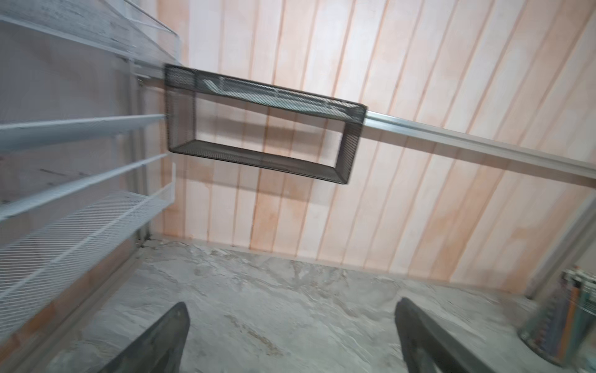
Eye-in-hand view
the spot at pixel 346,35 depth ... 44cm
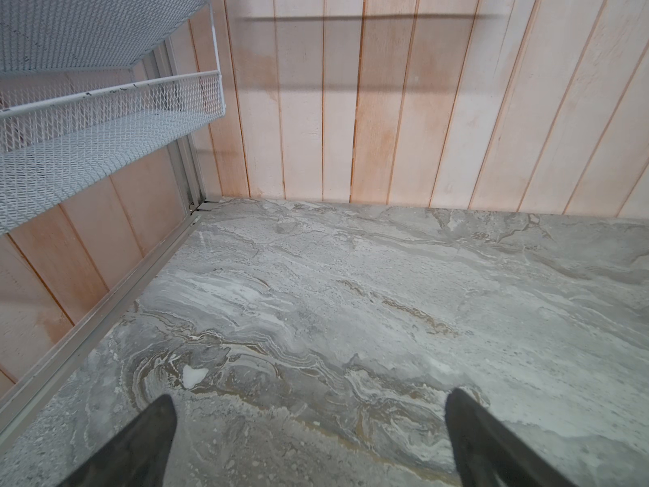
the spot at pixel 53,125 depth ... 15cm
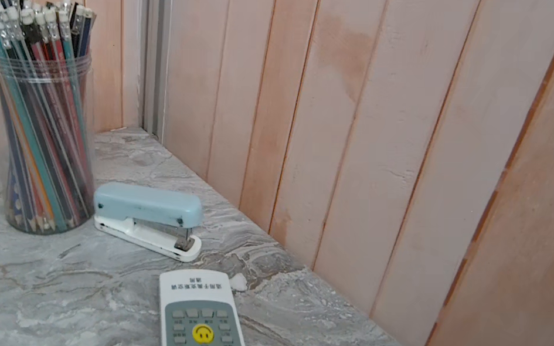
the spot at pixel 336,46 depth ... 38cm
